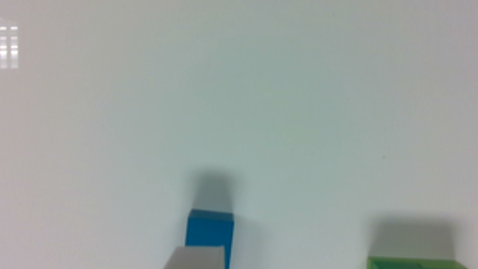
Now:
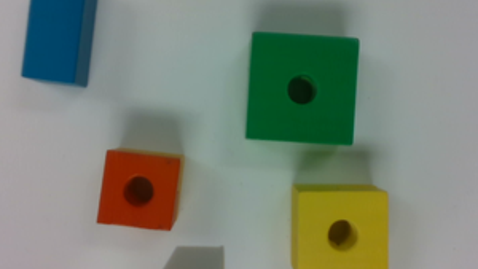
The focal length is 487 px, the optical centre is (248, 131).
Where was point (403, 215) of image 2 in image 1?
out of view
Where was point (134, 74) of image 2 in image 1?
out of view
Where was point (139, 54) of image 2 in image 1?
[268, 268]
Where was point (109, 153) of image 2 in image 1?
out of view
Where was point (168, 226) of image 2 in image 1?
out of view
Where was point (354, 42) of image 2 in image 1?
out of view
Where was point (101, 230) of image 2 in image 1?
out of view
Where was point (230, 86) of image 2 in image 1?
out of view
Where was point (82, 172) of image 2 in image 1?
out of view
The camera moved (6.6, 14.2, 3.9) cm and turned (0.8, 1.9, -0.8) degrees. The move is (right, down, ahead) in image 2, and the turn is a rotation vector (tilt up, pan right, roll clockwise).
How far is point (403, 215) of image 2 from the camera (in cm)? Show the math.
In image 1: out of view, so can't triangulate
Depth by eye ≈ 29.6 cm
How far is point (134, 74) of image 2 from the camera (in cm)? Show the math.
In image 1: out of view, so can't triangulate
Depth by eye ≈ 28.9 cm
